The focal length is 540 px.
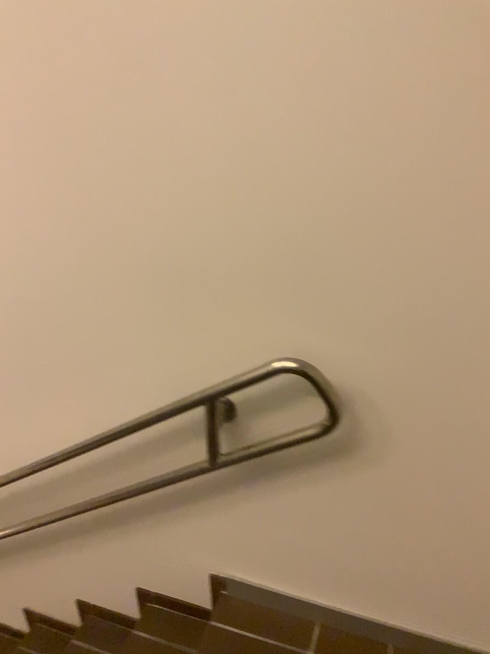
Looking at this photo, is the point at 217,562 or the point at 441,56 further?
the point at 217,562

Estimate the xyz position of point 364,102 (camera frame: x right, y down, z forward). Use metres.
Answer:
(0.20, -0.36, 0.91)

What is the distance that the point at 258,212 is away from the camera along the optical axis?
1070 millimetres

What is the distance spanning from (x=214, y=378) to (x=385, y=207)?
0.58 m

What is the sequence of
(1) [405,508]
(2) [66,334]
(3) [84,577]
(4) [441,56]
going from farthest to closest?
1. (3) [84,577]
2. (2) [66,334]
3. (1) [405,508]
4. (4) [441,56]

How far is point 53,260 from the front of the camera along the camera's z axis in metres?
1.31

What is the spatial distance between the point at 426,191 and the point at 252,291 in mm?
400

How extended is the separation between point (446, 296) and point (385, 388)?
0.25m

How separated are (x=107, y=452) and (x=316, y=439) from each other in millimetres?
649

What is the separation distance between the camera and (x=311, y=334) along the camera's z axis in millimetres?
1158

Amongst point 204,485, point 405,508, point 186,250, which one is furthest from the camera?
point 204,485

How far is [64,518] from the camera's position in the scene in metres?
1.81

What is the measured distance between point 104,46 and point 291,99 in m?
0.37

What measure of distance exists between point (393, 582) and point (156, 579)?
80 cm

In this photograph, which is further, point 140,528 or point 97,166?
point 140,528

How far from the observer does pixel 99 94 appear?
3.51 ft

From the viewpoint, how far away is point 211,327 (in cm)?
124

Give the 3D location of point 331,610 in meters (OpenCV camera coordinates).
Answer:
(0.25, 0.82, 1.53)

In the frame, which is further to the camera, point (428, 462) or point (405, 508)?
point (405, 508)

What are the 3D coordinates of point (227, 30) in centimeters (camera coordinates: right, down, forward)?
(-3, -50, 94)

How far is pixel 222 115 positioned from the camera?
1.00 m

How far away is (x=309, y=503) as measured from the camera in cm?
139

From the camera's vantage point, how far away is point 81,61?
1.05 m
